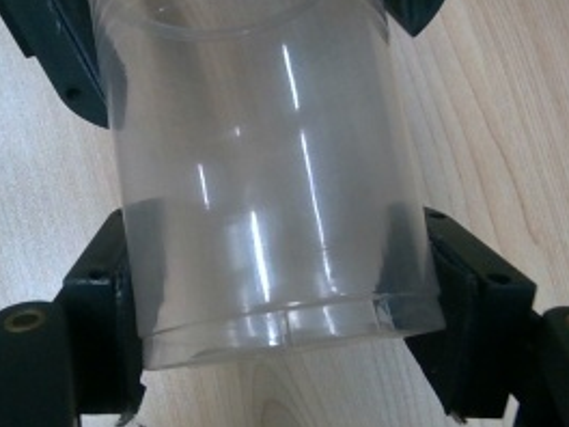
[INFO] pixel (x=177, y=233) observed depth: 2.8 in.
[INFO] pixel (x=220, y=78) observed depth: 2.8 in.
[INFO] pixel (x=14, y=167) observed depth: 6.7 in.
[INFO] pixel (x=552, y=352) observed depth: 2.7 in.
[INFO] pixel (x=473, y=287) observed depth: 3.0 in.
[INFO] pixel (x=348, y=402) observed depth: 7.6 in.
